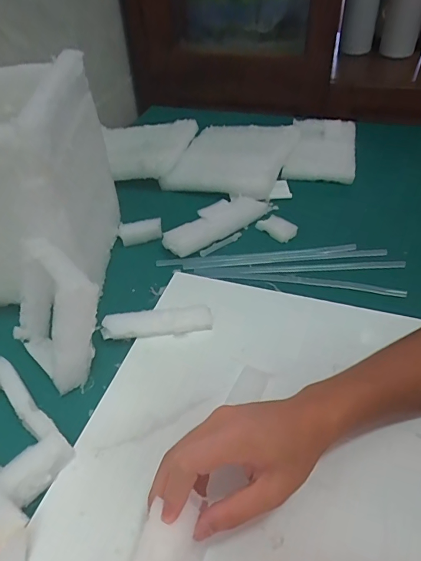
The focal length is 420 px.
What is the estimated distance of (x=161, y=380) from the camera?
421 millimetres

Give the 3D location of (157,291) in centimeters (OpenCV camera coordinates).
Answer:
(-6.7, 1.5, 52.8)

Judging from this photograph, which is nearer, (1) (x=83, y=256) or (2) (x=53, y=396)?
(2) (x=53, y=396)

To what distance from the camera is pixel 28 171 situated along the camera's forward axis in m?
0.383

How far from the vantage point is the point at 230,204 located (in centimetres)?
61.8

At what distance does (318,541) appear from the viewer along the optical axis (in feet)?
1.036

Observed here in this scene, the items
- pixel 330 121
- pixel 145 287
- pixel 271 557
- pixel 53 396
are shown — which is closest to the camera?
pixel 271 557

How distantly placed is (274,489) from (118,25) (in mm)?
964

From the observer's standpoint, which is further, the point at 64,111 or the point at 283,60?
the point at 283,60

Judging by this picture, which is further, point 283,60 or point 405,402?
point 283,60

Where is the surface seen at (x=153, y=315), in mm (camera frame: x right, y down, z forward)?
(-65, 40, 470)

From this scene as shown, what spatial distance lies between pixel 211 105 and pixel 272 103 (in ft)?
0.578

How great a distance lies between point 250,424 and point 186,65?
926 mm

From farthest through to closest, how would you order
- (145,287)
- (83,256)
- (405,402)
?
(145,287) > (83,256) > (405,402)

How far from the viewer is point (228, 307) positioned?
0.483m

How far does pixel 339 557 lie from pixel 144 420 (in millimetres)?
193

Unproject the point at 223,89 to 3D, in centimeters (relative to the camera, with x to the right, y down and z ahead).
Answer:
(3.1, -45.2, 98.7)

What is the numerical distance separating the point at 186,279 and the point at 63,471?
0.252m

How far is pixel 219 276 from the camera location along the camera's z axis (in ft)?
1.792

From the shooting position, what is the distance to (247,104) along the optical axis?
98.2 cm

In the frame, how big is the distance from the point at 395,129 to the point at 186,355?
69.2cm

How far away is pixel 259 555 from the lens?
309 mm

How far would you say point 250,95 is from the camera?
3.128ft
